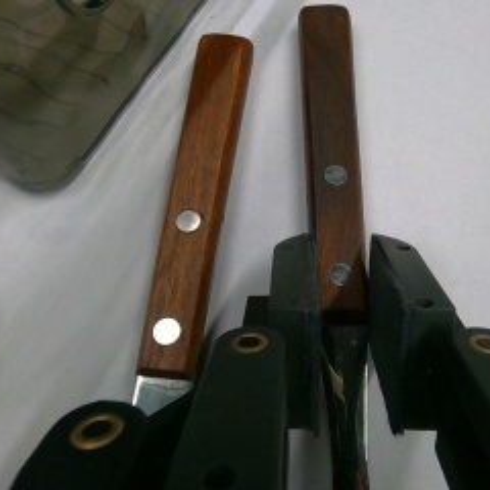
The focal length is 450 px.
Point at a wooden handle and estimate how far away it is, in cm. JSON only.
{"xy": [221, 66], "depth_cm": 12.6}
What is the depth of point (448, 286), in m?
0.116
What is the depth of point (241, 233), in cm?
12.0
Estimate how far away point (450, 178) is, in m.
0.127
